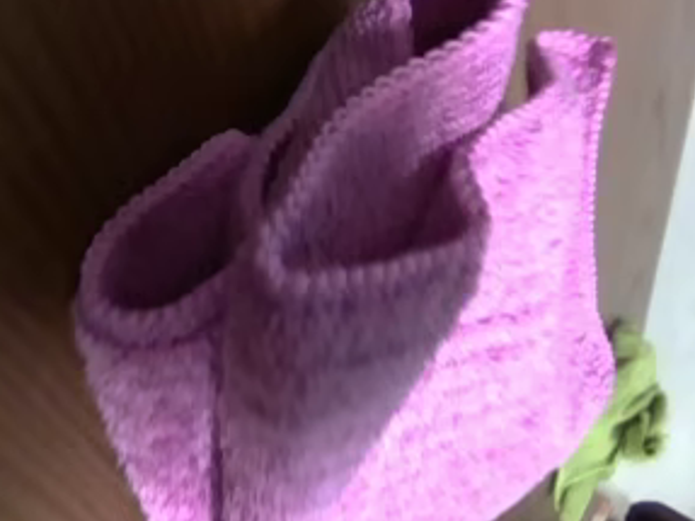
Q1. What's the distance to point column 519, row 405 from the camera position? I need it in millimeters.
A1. 171mm

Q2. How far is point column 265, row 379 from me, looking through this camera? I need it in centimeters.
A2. 10.2cm

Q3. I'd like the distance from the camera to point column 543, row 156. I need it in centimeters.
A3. 13.5cm

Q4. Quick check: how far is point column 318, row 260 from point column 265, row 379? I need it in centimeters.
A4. 1.7cm

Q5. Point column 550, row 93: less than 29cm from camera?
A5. Yes

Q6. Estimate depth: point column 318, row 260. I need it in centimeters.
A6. 10.0cm

